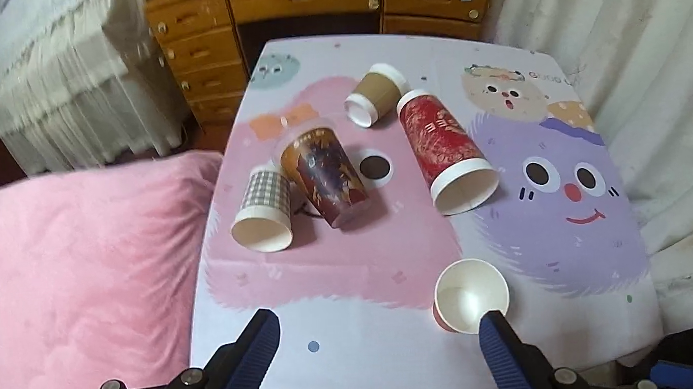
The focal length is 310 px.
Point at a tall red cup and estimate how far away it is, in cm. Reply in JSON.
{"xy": [445, 152], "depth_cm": 35.7}
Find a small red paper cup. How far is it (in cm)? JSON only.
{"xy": [470, 293], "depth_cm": 35.8}
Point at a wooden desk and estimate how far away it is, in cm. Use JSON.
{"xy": [313, 6], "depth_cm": 81.7}
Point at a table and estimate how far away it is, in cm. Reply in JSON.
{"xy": [368, 361], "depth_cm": 32.7}
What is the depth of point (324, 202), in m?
0.35
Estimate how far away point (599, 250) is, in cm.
39.2
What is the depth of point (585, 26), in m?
0.48
